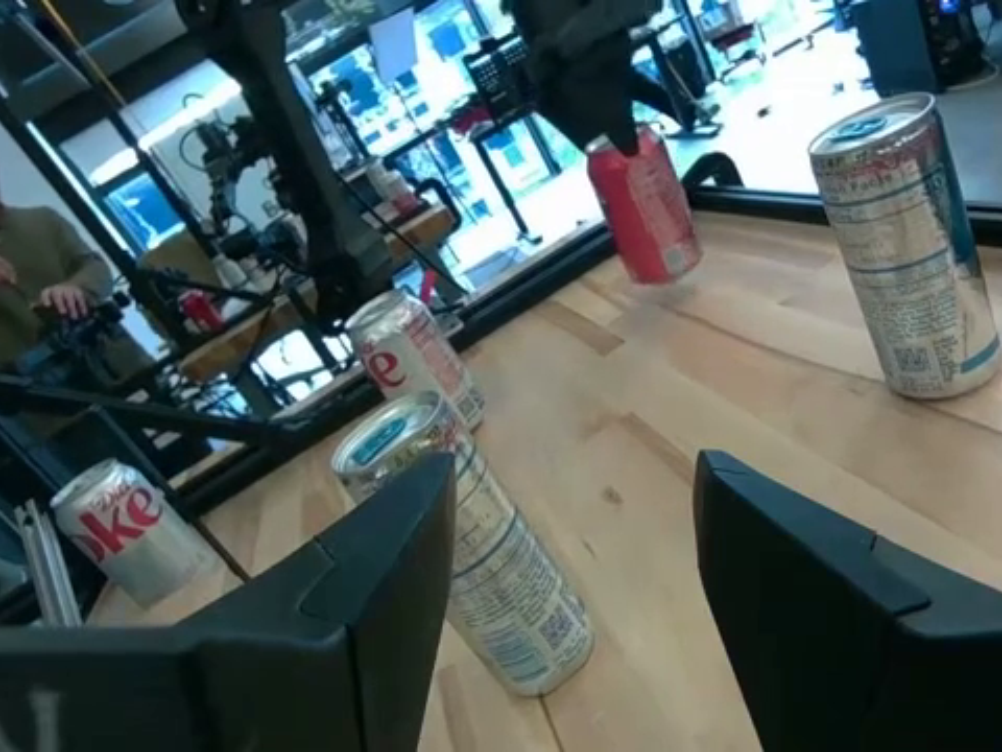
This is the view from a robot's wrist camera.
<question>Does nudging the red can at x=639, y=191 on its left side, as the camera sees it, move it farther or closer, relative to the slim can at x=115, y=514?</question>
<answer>farther</answer>
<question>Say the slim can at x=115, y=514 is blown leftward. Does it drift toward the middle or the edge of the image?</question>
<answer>the edge</answer>
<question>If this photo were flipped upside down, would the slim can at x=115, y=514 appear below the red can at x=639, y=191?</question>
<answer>no</answer>
